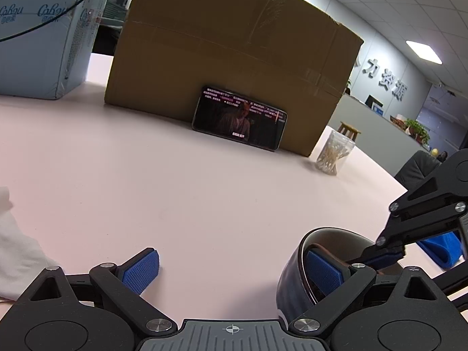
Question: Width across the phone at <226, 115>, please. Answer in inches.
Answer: The phone at <226, 115>: about 2.9 in.

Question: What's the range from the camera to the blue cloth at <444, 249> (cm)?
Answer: I'd say 31.2 cm.

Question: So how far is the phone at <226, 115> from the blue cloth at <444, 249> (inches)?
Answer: Looks like 17.3 in.

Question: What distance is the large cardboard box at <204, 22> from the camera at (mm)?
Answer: 309 mm or so.

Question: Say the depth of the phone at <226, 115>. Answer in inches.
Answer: 15.1 in, roughly.

